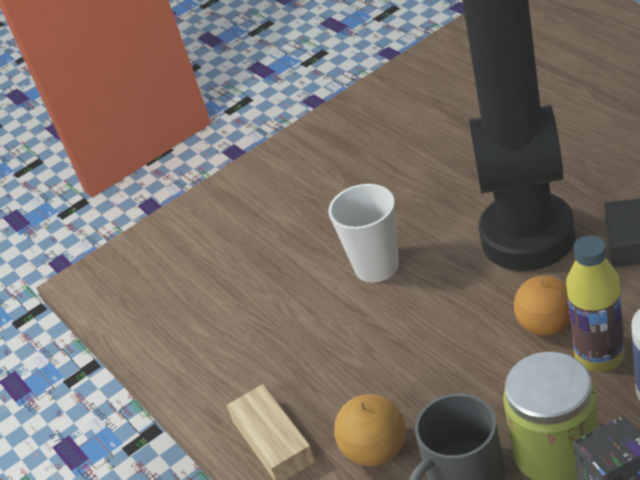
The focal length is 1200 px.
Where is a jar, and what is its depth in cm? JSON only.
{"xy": [549, 413], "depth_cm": 109.7}
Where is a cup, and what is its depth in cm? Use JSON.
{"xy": [371, 240], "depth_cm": 137.2}
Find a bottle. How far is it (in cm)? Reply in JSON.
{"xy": [595, 307], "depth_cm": 119.2}
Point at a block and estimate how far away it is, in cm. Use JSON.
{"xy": [270, 433], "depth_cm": 125.5}
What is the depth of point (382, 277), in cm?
142.3
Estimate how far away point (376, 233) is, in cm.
136.7
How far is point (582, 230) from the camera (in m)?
1.417
